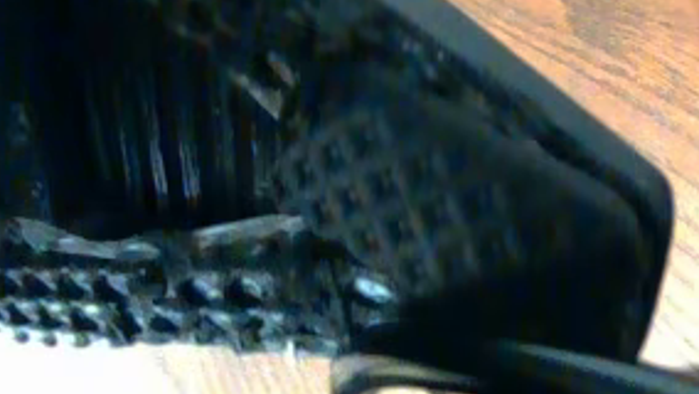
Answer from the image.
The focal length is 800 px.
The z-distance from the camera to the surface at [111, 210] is 8.2 centimeters.
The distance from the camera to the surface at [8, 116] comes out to 8.2 centimeters.
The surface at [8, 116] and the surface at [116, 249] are 1.6 centimeters apart.
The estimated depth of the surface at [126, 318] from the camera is 8.9 centimeters.
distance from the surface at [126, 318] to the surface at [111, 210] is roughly 1.3 centimeters
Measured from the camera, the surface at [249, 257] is 7.2 centimeters away.
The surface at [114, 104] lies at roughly 7.5 centimeters from the camera.
